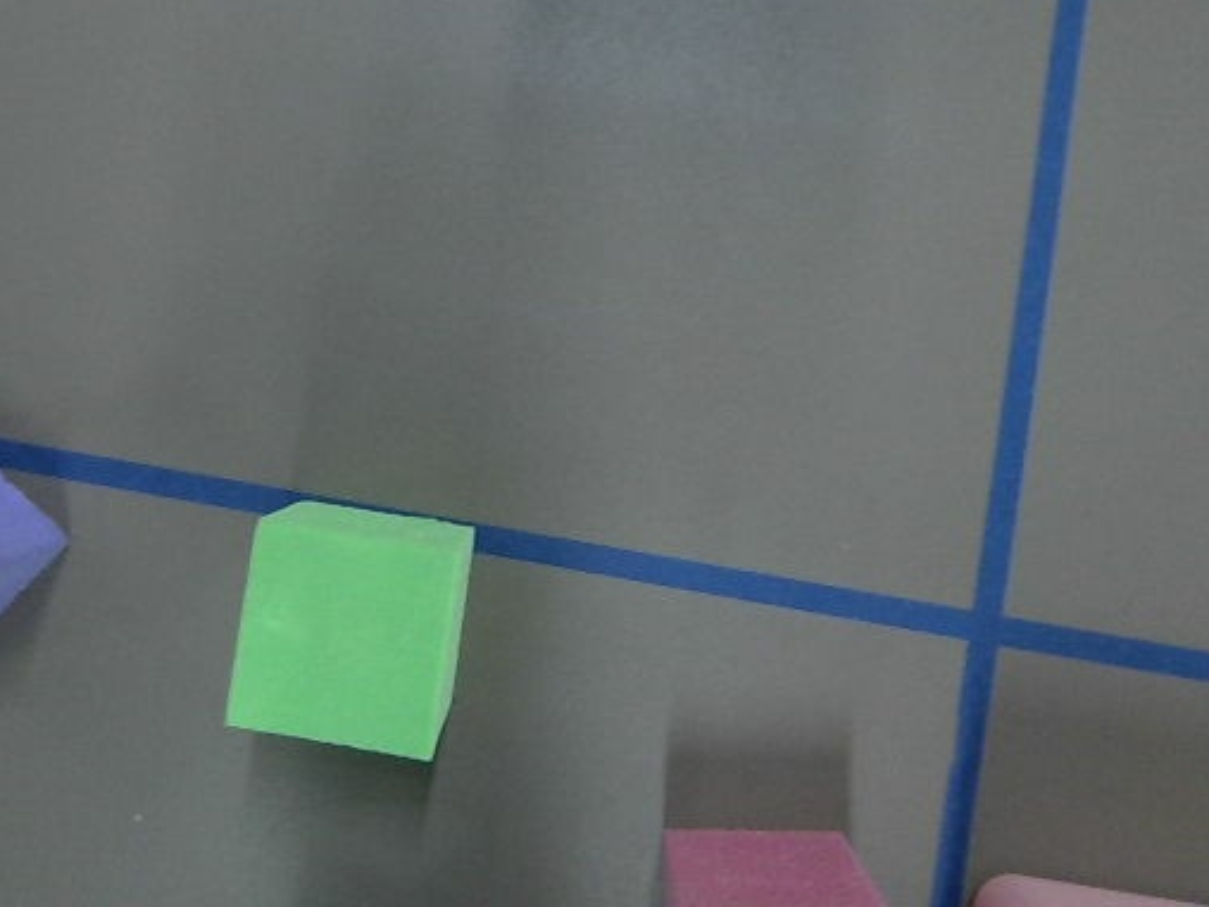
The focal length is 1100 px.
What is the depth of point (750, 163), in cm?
36.9
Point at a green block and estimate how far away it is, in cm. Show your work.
Pixel: (346, 658)
Endpoints: (244, 610), (458, 644)
Span in the image = sqrt((458 - 244)**2 + (644 - 610)**2) = 217 px
Real span ~ 6.0 cm
Depth = focal length * real span / span in the image = 1100 * 6.0 / 217 = 30.4 cm
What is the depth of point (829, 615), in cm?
36.1
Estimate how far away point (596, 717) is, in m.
0.365
